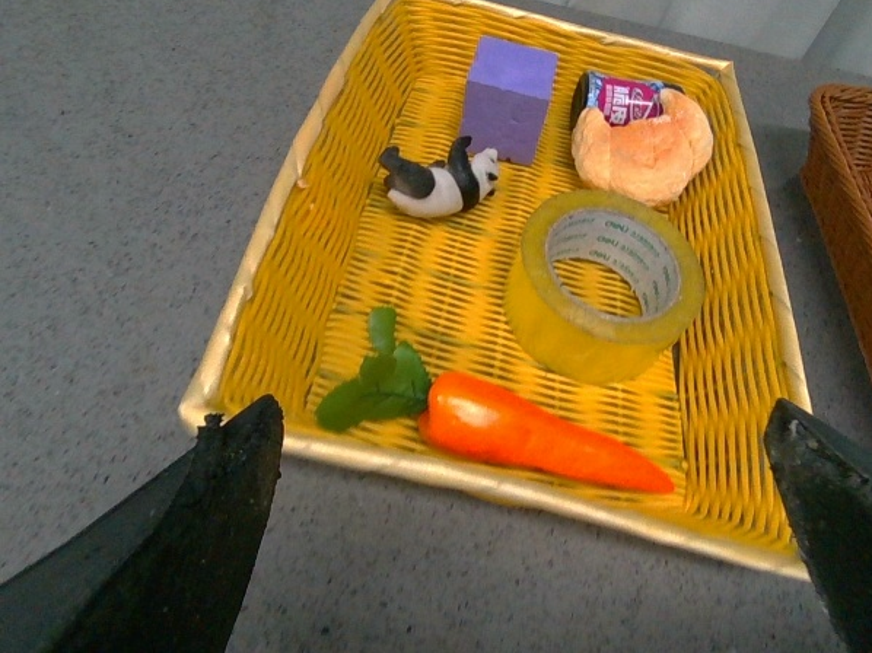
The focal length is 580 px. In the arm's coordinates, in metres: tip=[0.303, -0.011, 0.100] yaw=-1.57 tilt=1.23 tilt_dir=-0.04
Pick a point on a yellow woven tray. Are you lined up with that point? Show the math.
Yellow woven tray: at (331, 255)
Spot straight below the gripper: (413, 645)
Gap right in the picture ≈ -0.065 m
Gap up in the picture ≈ 0.190 m
Picture right, in the arm's axes = (cos(yaw), sin(yaw)) = (cos(-1.57), sin(-1.57)) = (0.001, -1.000)
Picture up, in the arm's axes = (-sin(yaw), cos(yaw)) = (1.000, 0.001)
Move = gap right × picture right + gap up × picture up = -0.065 × (0.001, -1.000) + 0.190 × (1.000, 0.001) = (0.190, 0.065) m
New position = tip + move = (0.303, -0.011) + (0.190, 0.065) = (0.493, 0.054) m
Length of the move = √(0.190² + 0.065²) = 0.201 m
Lined up (within 0.02 m)? 0.201 ≥ 0.02, so no
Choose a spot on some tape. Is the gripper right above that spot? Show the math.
Tape: at (578, 340)
Spot straight below the gripper: (413, 645)
Gap right in the picture ≈ 0.072 m
Gap up in the picture ≈ 0.135 m
Picture right, in the arm's axes = (cos(yaw), sin(yaw)) = (cos(-1.57), sin(-1.57)) = (0.001, -1.000)
Picture up, in the arm's axes = (-sin(yaw), cos(yaw)) = (1.000, 0.001)
Move = gap right × picture right + gap up × picture up = 0.072 × (0.001, -1.000) + 0.135 × (1.000, 0.001) = (0.135, -0.072) m
New position = tip + move = (0.303, -0.011) + (0.135, -0.072) = (0.438, -0.083) m
Length of the move = √(0.135² + (-0.072)²) = 0.153 m
Lined up (within 0.02 m)? 0.153 ≥ 0.02, so no
